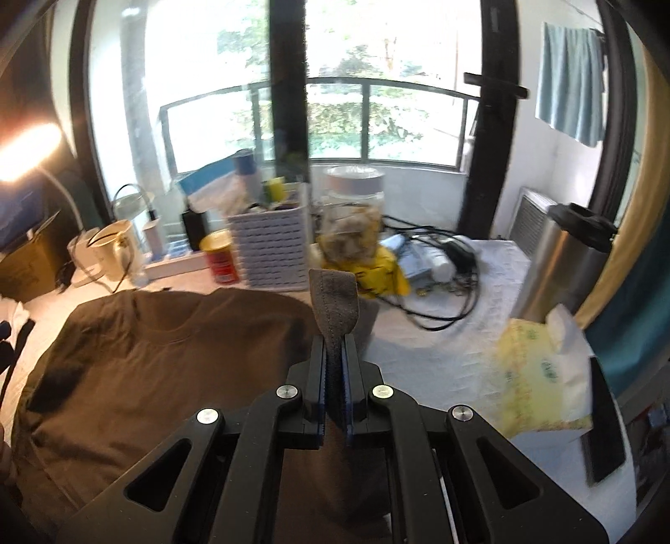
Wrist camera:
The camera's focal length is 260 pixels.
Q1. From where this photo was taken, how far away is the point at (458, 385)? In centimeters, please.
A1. About 21.5 centimeters

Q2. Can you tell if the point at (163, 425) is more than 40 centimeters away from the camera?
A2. No

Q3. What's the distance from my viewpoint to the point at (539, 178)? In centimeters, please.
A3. About 145.4 centimeters

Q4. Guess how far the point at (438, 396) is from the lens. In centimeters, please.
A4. About 21.0 centimeters

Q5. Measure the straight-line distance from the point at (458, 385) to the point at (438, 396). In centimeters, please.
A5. About 2.5 centimeters

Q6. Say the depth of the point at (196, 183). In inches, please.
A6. About 11.5 inches

